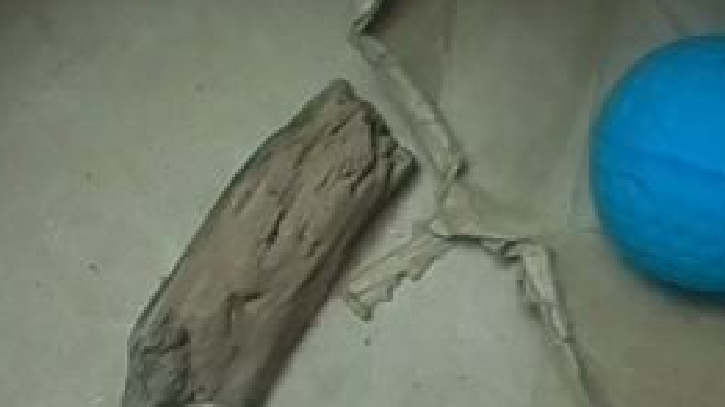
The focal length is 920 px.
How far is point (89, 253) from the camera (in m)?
0.161
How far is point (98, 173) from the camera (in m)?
0.163
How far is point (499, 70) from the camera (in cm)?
16.4
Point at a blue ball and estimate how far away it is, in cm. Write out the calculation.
Pixel: (718, 139)
Endpoints: (719, 37), (719, 292)
Apparent size = 292 - 37 = 255 px
True size ≈ 3.9 cm
Depth = focal length * true size / apparent size = 920 * 3.9 / 255 = 14.1 cm
